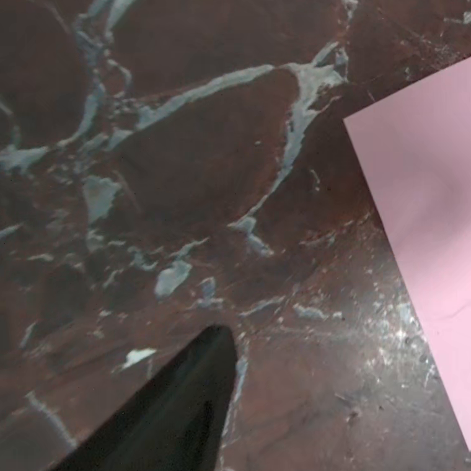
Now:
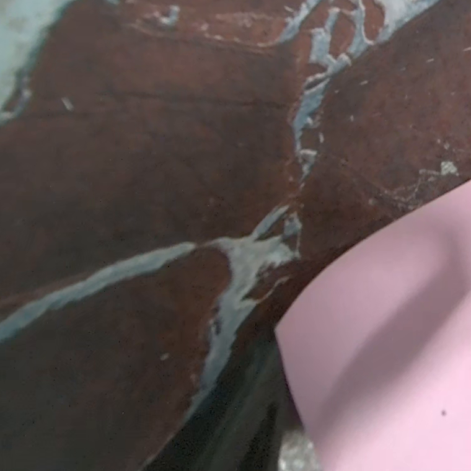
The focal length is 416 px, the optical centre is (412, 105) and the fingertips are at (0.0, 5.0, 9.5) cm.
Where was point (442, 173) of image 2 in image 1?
[464, 22]
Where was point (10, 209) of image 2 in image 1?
[159, 34]
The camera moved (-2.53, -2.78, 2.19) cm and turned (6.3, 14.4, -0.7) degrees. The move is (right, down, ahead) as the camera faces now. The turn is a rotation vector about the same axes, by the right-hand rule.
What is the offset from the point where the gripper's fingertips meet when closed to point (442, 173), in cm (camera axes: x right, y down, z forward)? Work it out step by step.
Match in image 1: (464, 22)
Lens distortion: small, but non-square pixels can throw off triangulation
Estimated depth ≈ 11.5 cm
Right of the camera = (x − centre x) × depth ÷ focal length = (442 − 412) × 11.5 ÷ 416 = 0.8 cm
Down from the camera = (y − centre y) × depth ÷ focal length = (173 − 105) × 11.5 ÷ 416 = 1.9 cm
From the fingertips = (right, down, depth) − fingertips = (0.8, 1.9, 11.5) − (0.0, 5.0, 9.5) = (0.8, -3.1, 2.0) cm
Between the fingers? no
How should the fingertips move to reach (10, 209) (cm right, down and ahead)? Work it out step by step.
Match in image 1: (159, 34)
Lens distortion: small, but non-square pixels can throw off triangulation
Estimated depth ≈ 8.2 cm
Right of the camera ≈ -8.0 cm
Down from the camera ≈ 1.9 cm
From the fingertips = (right, down, depth) − fingertips = (-8.0, 1.9, 8.2) − (0.0, 5.0, 9.5) = (-8.0, -3.1, -1.3) cm
Between the fingers? no
